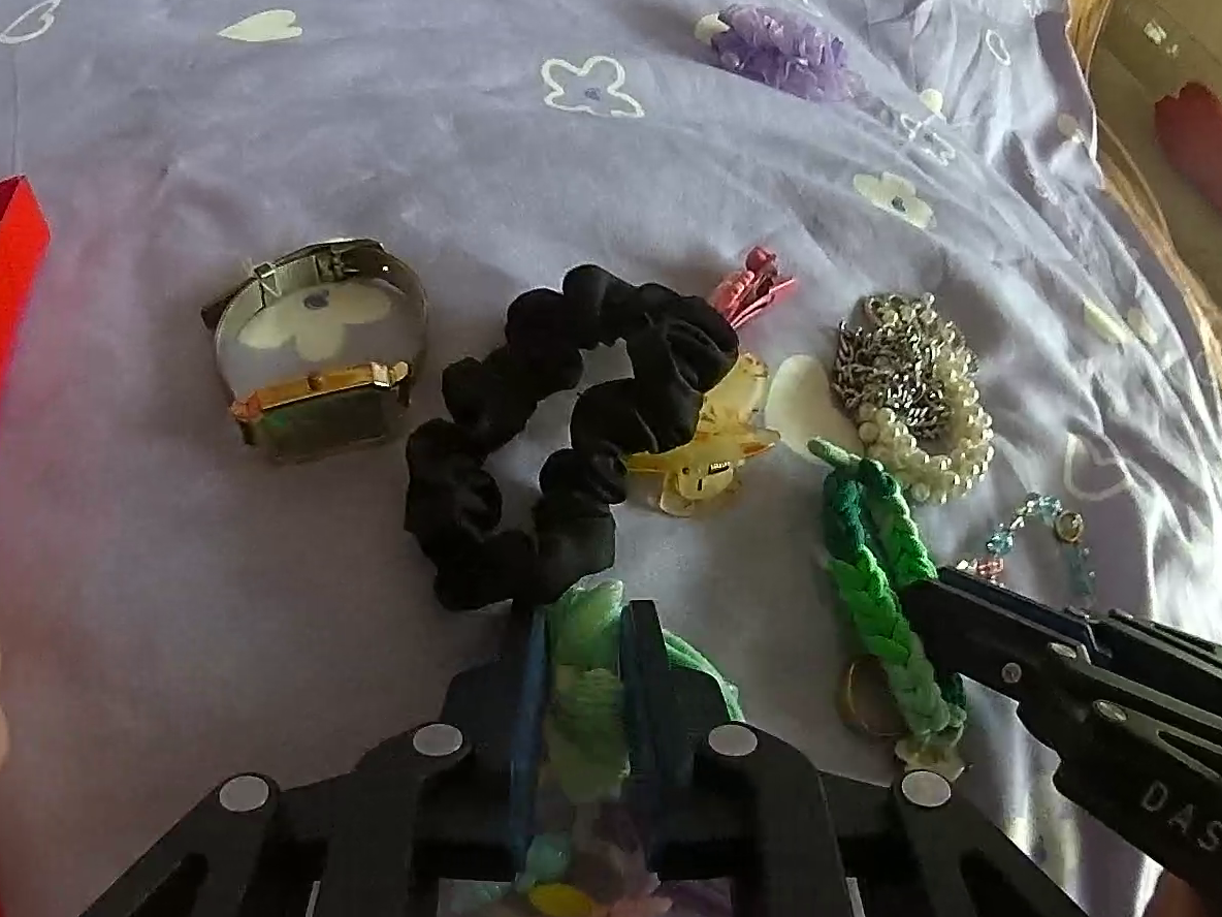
Q1. Scanning the picture left to right like English text, which would you reach first, the watch or the black scrunchie?
A1. The watch

Q2. Suppose the watch gets bumped rightward in the photo. Does that move it toward the centre?
A2. Yes

